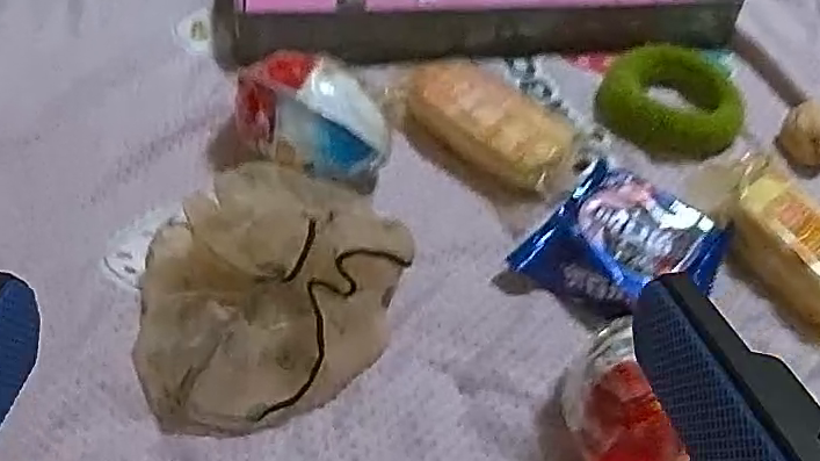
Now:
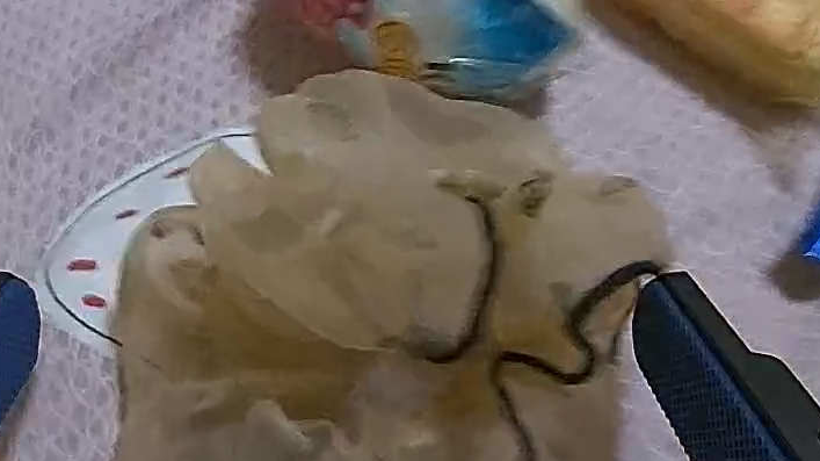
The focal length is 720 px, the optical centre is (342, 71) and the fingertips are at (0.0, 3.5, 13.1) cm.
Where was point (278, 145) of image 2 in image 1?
[224, 193]
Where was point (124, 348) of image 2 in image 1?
[150, 280]
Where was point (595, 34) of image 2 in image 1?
[410, 151]
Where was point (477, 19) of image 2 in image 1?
[326, 142]
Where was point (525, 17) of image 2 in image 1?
[351, 142]
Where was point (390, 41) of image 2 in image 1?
[283, 151]
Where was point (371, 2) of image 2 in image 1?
[274, 132]
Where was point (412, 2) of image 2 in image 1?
[294, 133]
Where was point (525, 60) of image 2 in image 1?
[352, 163]
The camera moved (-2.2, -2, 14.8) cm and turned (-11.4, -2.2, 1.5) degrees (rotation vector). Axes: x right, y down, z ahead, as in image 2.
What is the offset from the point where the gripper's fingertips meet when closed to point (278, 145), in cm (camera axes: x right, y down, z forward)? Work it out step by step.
Match in image 1: (224, 193)
Lens distortion: small
Corrected for the turn = (224, 193) rotated by (11.4, 2.2, -1.5) degrees = (255, 51)
Parallax in y = 51 − 145 = -94 px
Pixels from centre = 51 − 71 = -20 px
Depth = (focal length × move down − pixels from centre × move ahead) / parallax = (720 × (-2) − (-20) × 14.8) / (-94) = (-1440 − (-296)) / (-94) = -1144 / (-94) = 12.2 cm
Right of the camera = (x − centre x) × depth / focal length = (278 − 342) × 12.2 / 720 = -1.1 cm
Down from the camera = (y − centre y) × depth / focal length = (145 − 71) × 12.2 / 720 = 1.3 cm
Offset = (right, down, depth) − fingertips = (-1.1, 1.3, 12.2) − (0.0, 3.5, 13.1) = (-1.1, -2.2, -0.9) cm
Is that point where the fingertips would close? no
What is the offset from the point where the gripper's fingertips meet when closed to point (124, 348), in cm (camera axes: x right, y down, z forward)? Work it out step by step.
Match in image 1: (150, 280)
Lens distortion: significant, but it mostly cancels in the depth
Corrected for the turn = (150, 280) rotated by (11.4, 2.2, -1.5) degrees = (189, 134)
Parallax in y = 134 − 348 = -214 px
Pixels from centre = 134 − 71 = 63 px
Depth = (focal length × move down − pixels from centre × move ahead) / parallax = (720 × (-2) − 63 × 14.8) / (-214) = (-1440 − 932.4) / (-214) = -2372.4 / (-214) = 11.1 cm
Right of the camera ≈ -3.7 cm
Down from the camera ≈ 4.7 cm
Offset = (right, down, depth) − fingertips = (-3.7, 4.7, 11.1) − (0.0, 3.5, 13.1) = (-3.7, 1.2, -2.0) cm
Is that point where the fingertips would close? maybe
